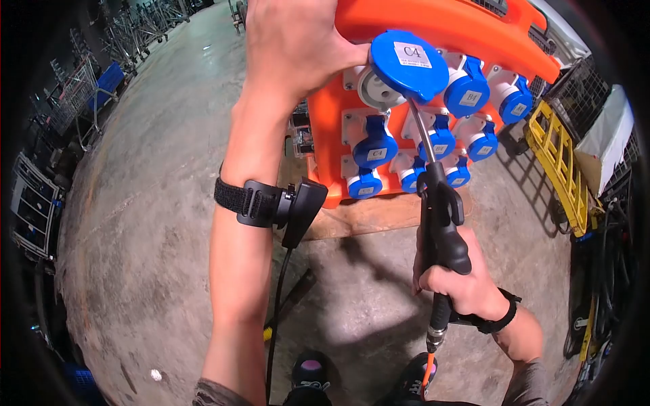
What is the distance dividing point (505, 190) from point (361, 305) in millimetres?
811

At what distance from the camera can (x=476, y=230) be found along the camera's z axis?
603 millimetres

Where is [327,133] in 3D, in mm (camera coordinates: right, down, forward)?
(-1, -116, 310)

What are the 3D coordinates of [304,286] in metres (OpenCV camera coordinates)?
(-0.065, 0.225, 0.567)

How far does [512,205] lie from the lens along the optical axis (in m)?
0.657

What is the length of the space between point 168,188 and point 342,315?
88.0 cm

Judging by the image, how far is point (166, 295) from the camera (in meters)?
0.550

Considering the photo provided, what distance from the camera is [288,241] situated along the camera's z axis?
0.206 metres

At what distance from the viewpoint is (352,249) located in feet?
2.007

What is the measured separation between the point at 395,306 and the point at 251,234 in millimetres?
538

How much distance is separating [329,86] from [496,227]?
31.88 inches

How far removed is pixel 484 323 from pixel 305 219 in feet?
0.797

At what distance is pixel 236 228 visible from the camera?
0.164 meters

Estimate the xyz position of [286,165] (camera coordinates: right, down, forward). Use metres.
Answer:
(-0.122, -0.125, 0.597)

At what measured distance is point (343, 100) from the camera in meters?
0.255

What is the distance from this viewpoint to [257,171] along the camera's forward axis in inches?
6.02

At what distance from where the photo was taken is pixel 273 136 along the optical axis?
146 mm
